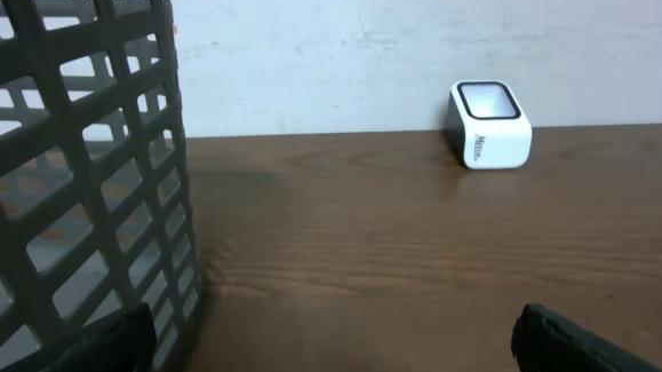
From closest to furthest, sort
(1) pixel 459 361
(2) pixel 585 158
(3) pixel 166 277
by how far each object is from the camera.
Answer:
1. (3) pixel 166 277
2. (1) pixel 459 361
3. (2) pixel 585 158

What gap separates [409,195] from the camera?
1.447 feet

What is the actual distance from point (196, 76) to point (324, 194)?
0.920 feet

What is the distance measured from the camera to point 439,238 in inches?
14.58

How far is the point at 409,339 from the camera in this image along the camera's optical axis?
27.1 cm

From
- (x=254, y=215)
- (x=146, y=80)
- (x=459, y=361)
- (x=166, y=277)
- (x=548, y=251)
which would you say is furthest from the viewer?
(x=254, y=215)

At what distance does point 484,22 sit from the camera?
0.53 metres

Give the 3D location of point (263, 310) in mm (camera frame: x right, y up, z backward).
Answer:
(-54, -100, -295)

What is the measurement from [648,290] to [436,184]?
0.23 m

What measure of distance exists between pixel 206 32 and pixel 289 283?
0.39 metres

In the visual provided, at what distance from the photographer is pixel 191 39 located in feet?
1.73

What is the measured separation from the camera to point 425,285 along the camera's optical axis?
1.040 feet

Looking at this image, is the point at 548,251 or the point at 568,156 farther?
the point at 568,156

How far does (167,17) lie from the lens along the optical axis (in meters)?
0.18

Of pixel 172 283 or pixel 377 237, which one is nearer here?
pixel 172 283

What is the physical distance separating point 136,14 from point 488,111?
1.426 ft

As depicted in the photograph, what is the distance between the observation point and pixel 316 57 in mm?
545

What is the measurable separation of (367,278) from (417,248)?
64 millimetres

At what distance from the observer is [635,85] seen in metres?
0.58

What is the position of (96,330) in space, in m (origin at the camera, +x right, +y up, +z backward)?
(-0.048, -0.030, -0.075)

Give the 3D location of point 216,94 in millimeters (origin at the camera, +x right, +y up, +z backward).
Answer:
(-174, 139, -568)

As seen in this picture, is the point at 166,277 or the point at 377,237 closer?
the point at 166,277

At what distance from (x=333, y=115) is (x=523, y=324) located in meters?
0.52
